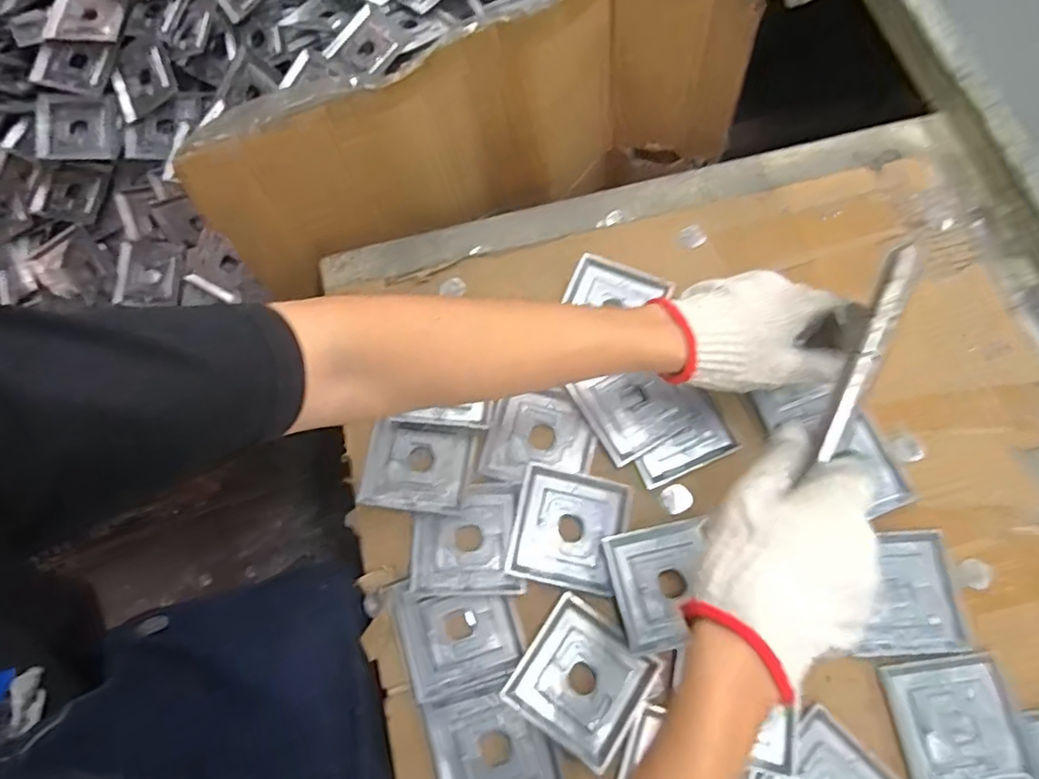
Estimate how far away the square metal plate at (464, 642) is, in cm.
48.6
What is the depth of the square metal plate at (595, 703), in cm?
46.4
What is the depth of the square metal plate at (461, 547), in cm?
50.2
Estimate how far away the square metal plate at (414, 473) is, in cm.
52.4
